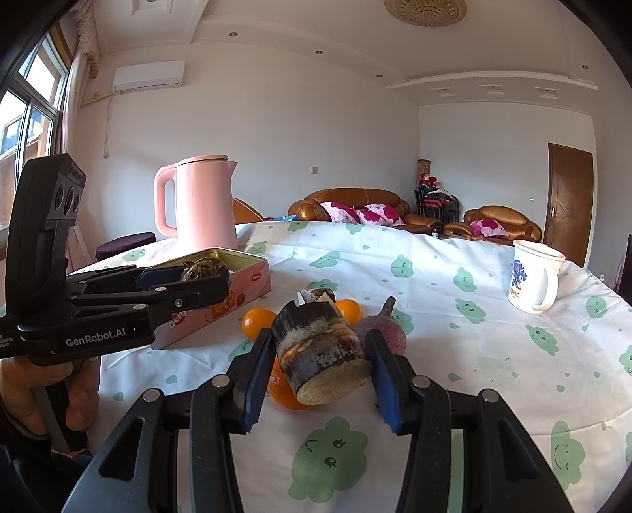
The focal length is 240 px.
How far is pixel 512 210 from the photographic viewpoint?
9.049ft

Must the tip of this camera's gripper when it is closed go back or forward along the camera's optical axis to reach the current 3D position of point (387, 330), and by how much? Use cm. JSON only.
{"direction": "forward", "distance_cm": 5.2}

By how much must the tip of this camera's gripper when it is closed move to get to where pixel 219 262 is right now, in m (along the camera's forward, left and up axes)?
(0.039, 0.075, 0.043)

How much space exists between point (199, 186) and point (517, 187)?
4.374m

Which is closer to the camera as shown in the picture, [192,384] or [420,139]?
[192,384]

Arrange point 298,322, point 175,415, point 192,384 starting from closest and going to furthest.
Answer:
1. point 175,415
2. point 298,322
3. point 192,384

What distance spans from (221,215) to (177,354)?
1.105 ft

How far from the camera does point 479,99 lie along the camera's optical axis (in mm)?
2705

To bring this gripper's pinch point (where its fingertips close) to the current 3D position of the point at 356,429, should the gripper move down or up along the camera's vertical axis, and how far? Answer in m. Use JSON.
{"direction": "down", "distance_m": 0.071}

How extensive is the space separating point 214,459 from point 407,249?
460 mm

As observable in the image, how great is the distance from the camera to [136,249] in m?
0.489

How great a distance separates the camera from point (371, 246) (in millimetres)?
479

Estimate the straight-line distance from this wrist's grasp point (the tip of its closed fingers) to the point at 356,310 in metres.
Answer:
0.122

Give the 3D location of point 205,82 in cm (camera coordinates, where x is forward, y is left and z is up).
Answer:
(183.6, 125.7, 208.8)

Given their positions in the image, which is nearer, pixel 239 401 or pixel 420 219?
pixel 239 401

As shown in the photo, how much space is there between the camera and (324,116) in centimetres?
281.3

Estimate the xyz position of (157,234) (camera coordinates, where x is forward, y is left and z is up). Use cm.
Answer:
(202.9, 162.8, 37.2)

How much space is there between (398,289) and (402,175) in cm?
427.1

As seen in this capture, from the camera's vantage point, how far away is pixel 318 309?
105mm

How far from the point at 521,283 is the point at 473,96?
4562mm

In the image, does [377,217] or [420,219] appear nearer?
[377,217]

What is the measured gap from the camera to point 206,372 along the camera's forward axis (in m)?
0.187

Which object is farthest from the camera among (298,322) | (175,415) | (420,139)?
(420,139)

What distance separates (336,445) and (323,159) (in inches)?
130.54

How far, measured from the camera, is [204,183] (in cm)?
42.4

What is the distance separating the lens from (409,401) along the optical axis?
7.0 centimetres

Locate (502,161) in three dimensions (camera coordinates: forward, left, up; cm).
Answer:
(288.1, -306.0, 184.1)
